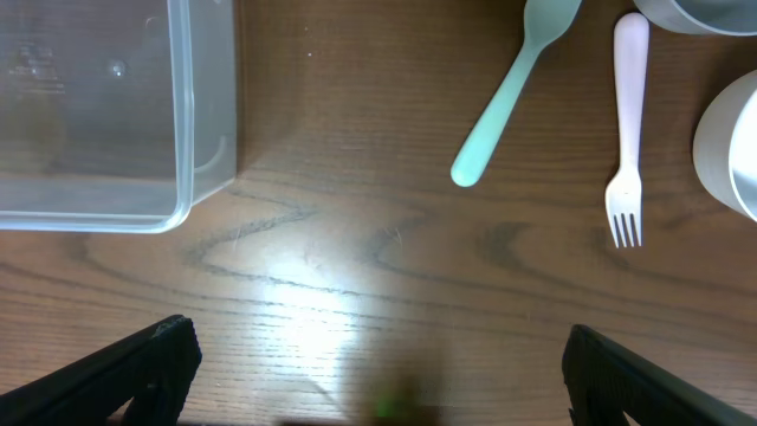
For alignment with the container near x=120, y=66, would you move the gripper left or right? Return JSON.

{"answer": "left"}

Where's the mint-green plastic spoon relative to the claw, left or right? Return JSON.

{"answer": "right"}

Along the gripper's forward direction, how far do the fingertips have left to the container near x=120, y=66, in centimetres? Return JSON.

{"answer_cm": 21.7}

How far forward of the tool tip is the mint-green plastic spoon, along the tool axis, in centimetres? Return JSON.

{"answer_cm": 20.9}

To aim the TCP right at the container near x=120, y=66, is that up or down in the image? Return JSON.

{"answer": "up"}

